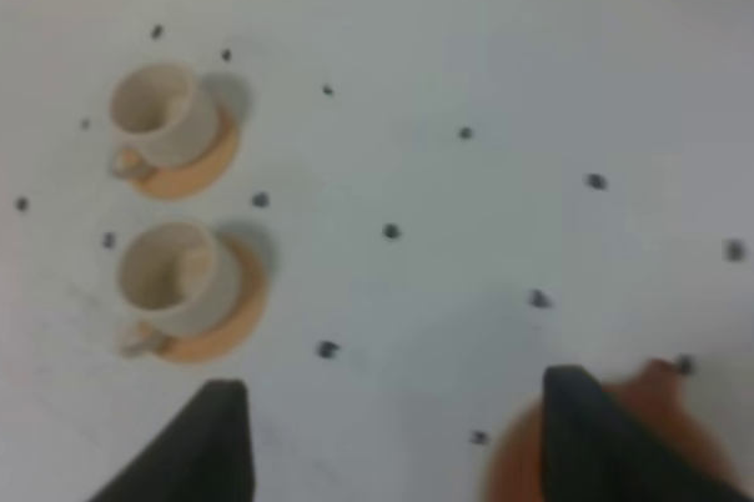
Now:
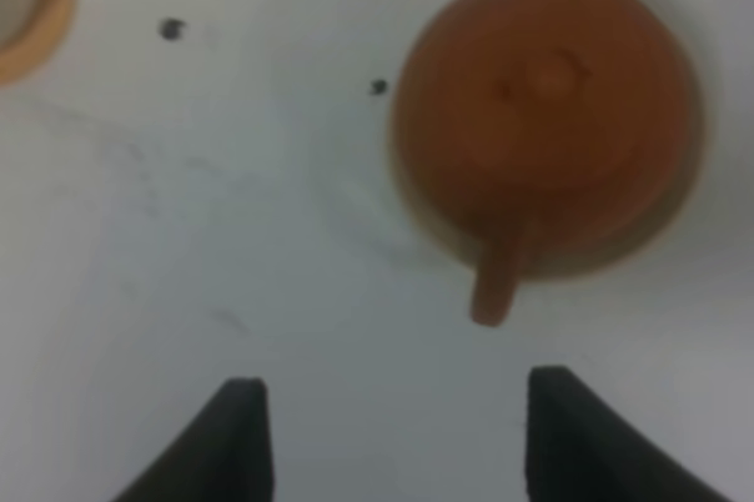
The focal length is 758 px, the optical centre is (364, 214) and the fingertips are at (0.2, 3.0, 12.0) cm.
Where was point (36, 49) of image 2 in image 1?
[224, 341]
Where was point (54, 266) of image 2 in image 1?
out of view
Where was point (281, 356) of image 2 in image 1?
out of view
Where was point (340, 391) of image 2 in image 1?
out of view
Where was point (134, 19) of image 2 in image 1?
[302, 334]
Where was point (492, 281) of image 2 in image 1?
out of view
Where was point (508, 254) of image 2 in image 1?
out of view
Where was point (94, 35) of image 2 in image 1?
[268, 339]
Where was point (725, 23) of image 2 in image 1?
out of view
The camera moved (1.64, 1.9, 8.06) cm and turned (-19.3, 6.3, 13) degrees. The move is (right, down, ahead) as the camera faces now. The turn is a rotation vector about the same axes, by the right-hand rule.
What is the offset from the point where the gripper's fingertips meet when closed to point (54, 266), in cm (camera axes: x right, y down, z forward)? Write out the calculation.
In image 1: out of view, so can't triangulate
Estimated depth ≈ 30.1 cm
Right of the camera = (x - centre x) × depth / focal length = (54 - 364) × 30.1 / 758 = -12.3 cm
Down from the camera = (y - centre y) × depth / focal length = (266 - 214) × 30.1 / 758 = 2.1 cm
From the fingertips = (right, down, depth) - fingertips = (-12.3, 2.1, 30.1) - (0.2, 3.0, 12.0) = (-12.5, -0.9, 18.1) cm
Between the fingers? no
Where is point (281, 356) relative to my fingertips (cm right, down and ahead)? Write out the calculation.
In image 1: out of view, so can't triangulate
Estimated depth ≈ 28.5 cm
Right of the camera = (x - centre x) × depth / focal length = (281 - 364) × 28.5 / 758 = -3.1 cm
Down from the camera = (y - centre y) × depth / focal length = (356 - 214) × 28.5 / 758 = 5.3 cm
From the fingertips = (right, down, depth) - fingertips = (-3.1, 5.3, 28.5) - (0.2, 3.0, 12.0) = (-3.3, 2.3, 16.5) cm
Between the fingers? no
